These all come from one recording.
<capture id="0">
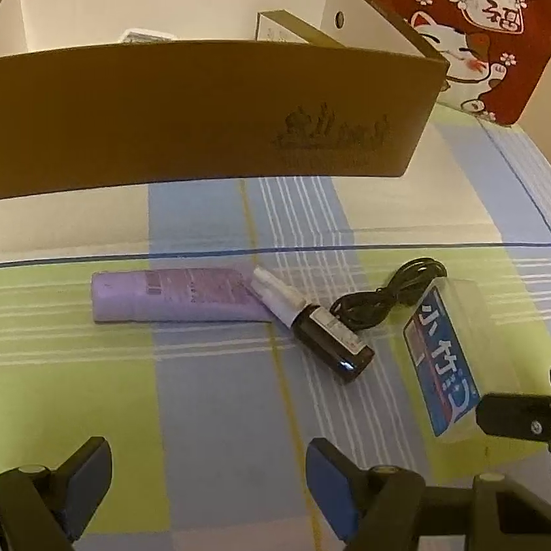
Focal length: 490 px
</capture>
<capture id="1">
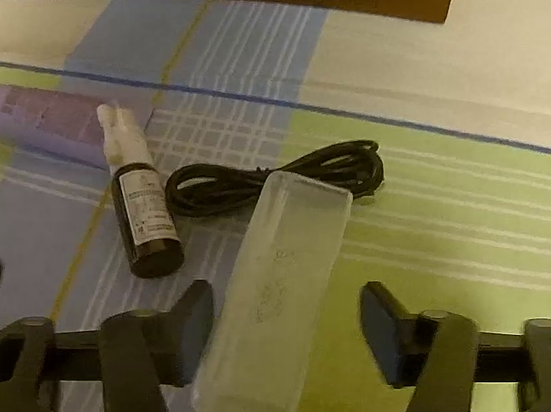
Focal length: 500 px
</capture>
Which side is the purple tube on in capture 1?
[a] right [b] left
b

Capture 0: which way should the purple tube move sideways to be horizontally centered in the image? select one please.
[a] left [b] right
b

